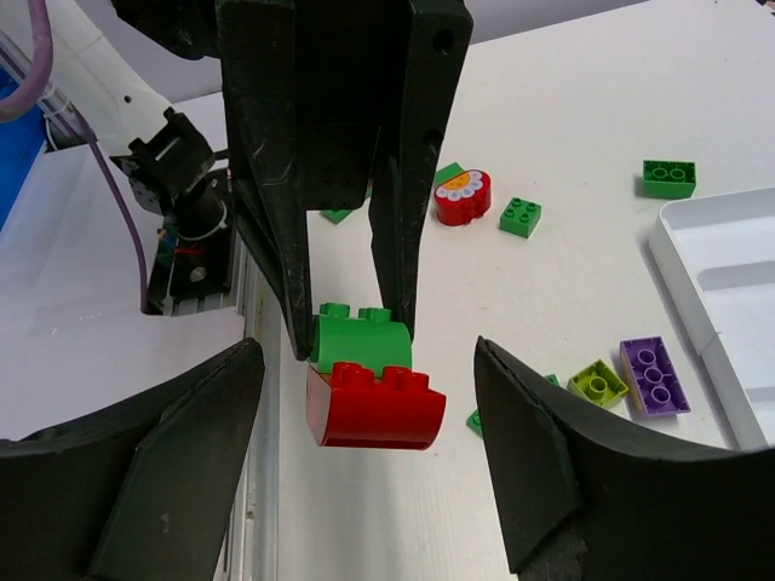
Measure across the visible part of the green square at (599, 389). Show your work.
Physical size ≈ 3.5 cm
Endpoints: (581, 370), (614, 404)
Apparent size = √((614 - 581)² + (404 - 370)²) = 47 px
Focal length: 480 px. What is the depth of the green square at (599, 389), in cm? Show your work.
Depth = focal length × physical size / apparent size = 480 × 3.5 / 47 = 35.7 cm
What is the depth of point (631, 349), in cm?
38.3
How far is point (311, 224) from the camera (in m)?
0.56
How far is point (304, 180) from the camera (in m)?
0.21
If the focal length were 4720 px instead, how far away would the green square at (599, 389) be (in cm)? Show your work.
Depth = focal length × physical size / apparent size = 4720 × 3.5 / 47 = 351.5 cm
